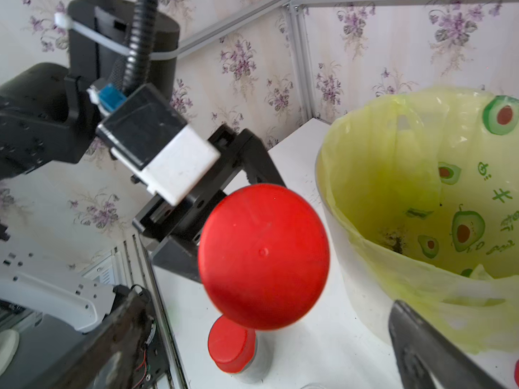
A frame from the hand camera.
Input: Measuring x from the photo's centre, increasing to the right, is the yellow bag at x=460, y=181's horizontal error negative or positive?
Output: positive
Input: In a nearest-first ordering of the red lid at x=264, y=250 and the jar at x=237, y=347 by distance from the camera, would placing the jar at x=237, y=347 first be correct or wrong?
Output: wrong
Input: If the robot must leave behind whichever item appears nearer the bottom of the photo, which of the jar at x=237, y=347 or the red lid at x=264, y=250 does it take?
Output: the red lid
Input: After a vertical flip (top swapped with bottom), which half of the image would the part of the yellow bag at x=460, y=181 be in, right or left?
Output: right
